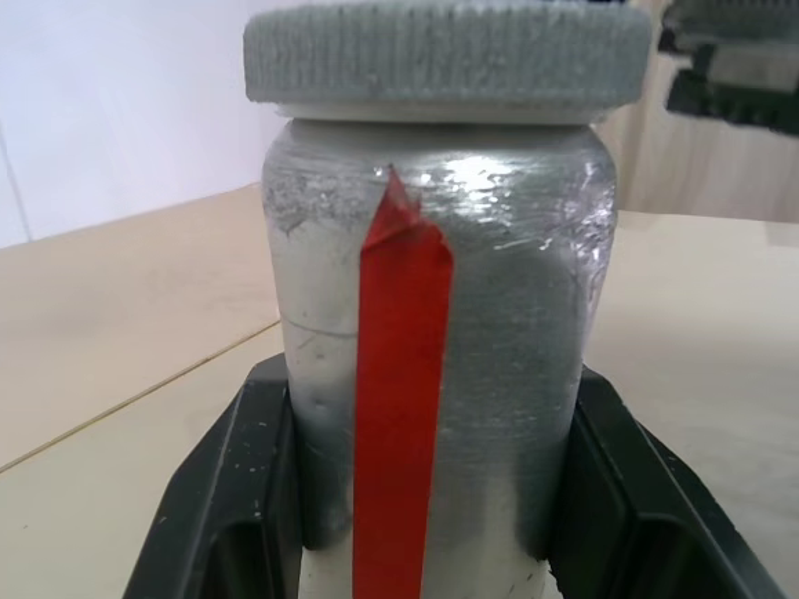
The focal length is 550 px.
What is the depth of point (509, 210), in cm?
5.7
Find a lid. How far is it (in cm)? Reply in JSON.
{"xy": [446, 57], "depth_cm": 5.3}
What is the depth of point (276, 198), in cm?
6.4
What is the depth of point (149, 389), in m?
0.29
